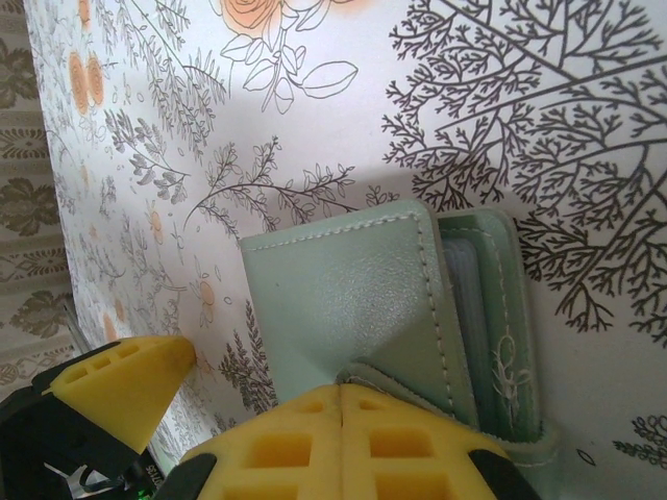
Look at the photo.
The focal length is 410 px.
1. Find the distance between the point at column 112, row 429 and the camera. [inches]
7.6 inches
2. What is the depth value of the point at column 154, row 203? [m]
0.210 metres
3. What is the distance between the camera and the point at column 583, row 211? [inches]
2.6 inches
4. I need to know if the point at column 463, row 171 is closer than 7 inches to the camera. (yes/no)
yes
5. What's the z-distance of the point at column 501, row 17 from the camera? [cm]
7.0 centimetres
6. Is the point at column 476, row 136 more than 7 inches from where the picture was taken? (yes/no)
no
